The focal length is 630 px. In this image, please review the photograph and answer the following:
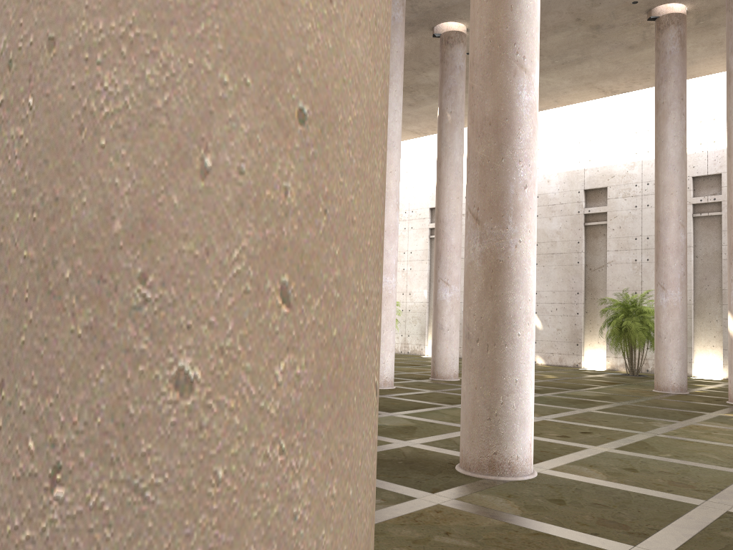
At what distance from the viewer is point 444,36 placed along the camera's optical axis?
1894 cm

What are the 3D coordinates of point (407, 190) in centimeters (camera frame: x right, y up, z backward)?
(213, 435, -3283)

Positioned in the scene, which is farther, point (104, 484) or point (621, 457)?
point (621, 457)

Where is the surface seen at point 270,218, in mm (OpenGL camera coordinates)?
(-133, 79, -877)

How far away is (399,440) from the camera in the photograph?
28.5 feet

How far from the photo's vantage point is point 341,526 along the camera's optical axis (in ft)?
3.16

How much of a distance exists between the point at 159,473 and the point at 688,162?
86.4ft

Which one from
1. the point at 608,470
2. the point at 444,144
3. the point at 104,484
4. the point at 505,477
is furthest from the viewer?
the point at 444,144

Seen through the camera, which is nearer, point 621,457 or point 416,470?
point 416,470

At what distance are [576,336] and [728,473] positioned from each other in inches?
759

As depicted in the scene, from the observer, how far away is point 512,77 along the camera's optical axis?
696 cm

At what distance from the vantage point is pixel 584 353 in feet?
85.3

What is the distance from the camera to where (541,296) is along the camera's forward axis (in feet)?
89.5

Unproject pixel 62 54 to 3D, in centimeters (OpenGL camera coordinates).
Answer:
(-39, 28, -82)

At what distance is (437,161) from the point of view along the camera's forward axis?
1884 cm

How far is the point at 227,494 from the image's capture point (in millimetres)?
828

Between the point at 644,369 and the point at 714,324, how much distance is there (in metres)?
2.97

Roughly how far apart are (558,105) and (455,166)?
9.34 meters

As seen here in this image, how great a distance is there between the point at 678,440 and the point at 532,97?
5769mm

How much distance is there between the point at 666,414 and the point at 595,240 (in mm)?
14757

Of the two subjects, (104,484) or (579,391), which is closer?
(104,484)

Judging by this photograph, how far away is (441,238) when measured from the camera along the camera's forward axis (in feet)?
60.6

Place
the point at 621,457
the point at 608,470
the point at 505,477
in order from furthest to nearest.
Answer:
the point at 621,457
the point at 608,470
the point at 505,477
